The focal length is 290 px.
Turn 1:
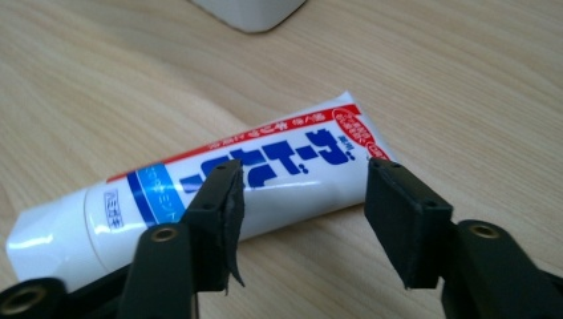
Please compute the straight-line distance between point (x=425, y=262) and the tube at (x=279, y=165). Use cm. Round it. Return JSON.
{"value_cm": 7}
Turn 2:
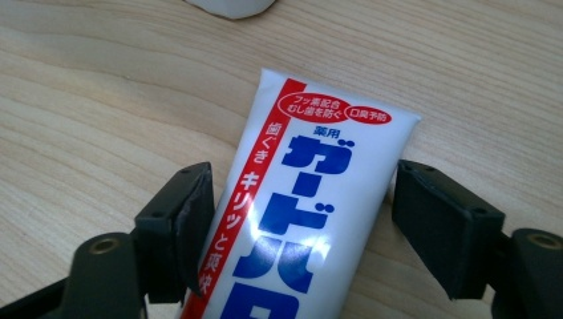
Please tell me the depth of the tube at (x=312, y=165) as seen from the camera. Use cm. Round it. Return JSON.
{"value_cm": 9}
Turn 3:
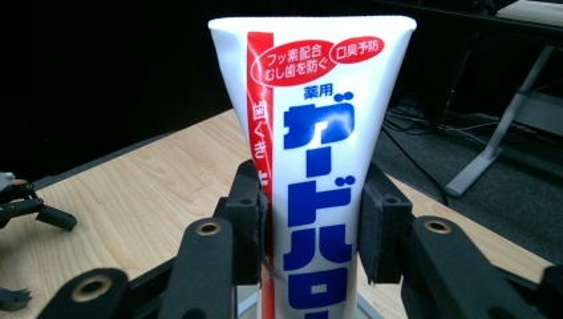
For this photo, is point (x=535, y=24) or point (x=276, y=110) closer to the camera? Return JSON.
{"value": "point (x=276, y=110)"}
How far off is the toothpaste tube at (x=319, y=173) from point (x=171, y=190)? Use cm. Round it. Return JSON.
{"value_cm": 38}
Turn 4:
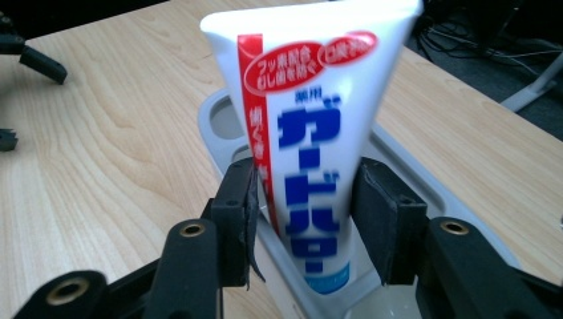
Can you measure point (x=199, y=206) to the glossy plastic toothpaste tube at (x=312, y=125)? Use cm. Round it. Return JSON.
{"value_cm": 18}
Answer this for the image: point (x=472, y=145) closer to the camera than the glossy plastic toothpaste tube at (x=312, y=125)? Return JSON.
{"value": false}
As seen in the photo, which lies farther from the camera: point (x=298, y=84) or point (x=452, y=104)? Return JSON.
{"value": "point (x=452, y=104)"}
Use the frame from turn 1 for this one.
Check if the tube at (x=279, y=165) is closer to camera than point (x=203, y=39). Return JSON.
{"value": true}
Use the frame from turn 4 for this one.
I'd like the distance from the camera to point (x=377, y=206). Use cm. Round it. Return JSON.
{"value_cm": 8}
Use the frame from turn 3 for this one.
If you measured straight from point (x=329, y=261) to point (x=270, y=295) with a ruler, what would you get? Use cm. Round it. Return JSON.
{"value_cm": 2}
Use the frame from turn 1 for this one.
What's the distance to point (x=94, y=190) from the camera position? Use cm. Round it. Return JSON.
{"value_cm": 12}
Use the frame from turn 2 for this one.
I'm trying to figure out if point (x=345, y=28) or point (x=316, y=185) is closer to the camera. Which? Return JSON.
{"value": "point (x=316, y=185)"}
